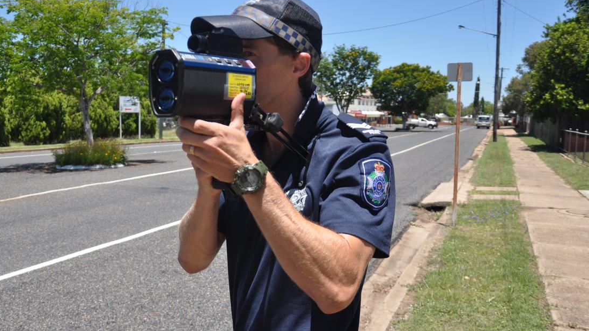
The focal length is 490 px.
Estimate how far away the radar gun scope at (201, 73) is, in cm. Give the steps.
Edges: (148, 78), (255, 78)
Actual span ≈ 25.4 cm
Span in the image = 255 - 148 = 107 px
Distance = focal length · actual span / span in the image = 490 · 25.4 / 107 = 116.3 cm
